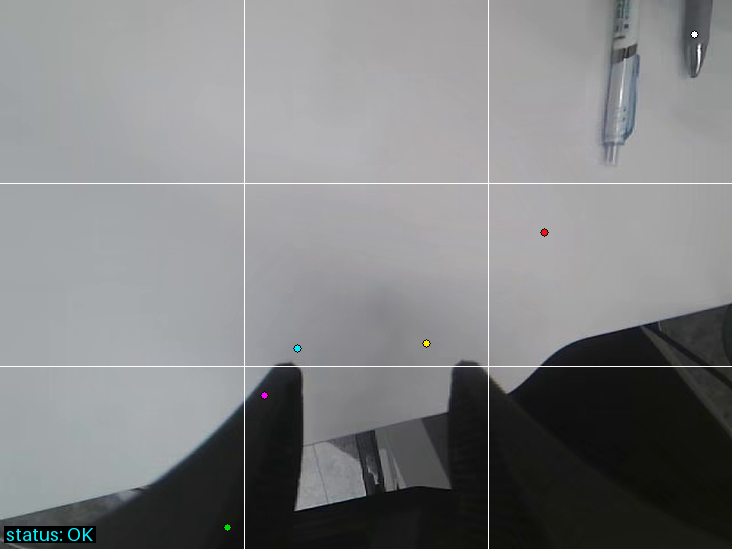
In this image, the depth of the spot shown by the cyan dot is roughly 29.5 centimeters.
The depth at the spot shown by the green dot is 6.4 centimeters.
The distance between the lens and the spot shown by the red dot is 29.5 centimeters.
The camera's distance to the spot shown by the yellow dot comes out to 30.1 centimeters.
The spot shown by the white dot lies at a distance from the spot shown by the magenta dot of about 28.0 centimeters.
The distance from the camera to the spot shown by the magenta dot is 10.1 centimeters.
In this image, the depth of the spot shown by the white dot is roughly 27.4 centimeters.
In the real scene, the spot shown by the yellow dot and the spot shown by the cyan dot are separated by 6.8 centimeters, point to point.
